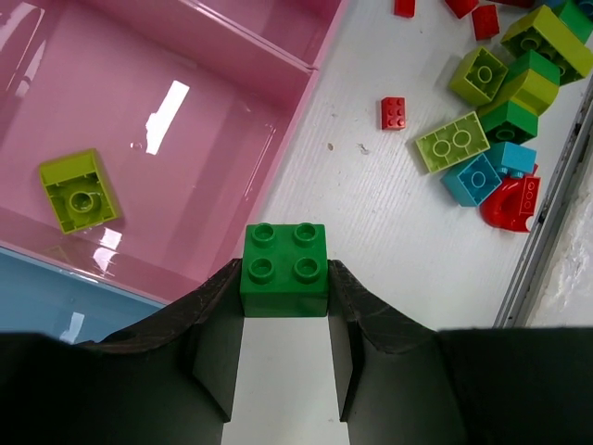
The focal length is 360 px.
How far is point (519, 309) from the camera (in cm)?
33.5
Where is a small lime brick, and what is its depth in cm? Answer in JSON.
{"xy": [480, 73], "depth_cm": 29.4}
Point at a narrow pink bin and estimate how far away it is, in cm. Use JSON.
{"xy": [188, 92], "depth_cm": 24.9}
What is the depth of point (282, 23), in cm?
26.3
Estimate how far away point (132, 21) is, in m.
0.23
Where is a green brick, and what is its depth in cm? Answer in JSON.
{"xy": [284, 283], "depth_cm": 12.9}
